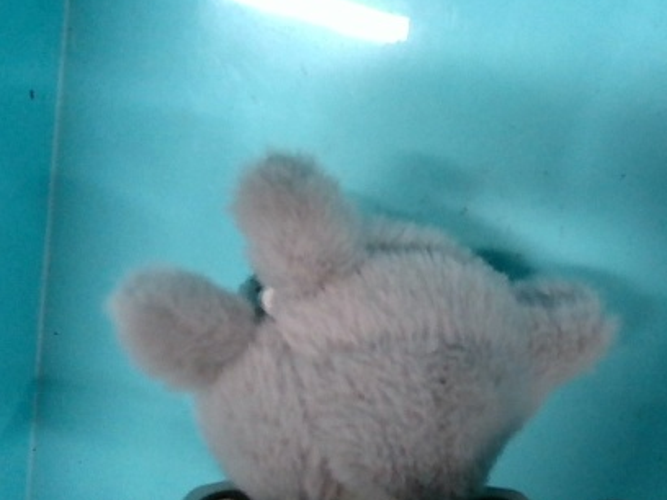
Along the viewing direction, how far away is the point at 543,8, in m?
about 0.147 m
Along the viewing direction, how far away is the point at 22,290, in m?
about 0.188 m
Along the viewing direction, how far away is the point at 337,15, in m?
about 0.156 m
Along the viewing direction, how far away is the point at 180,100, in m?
about 0.172 m
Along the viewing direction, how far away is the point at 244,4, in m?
about 0.161 m
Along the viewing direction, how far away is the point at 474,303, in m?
about 0.112 m
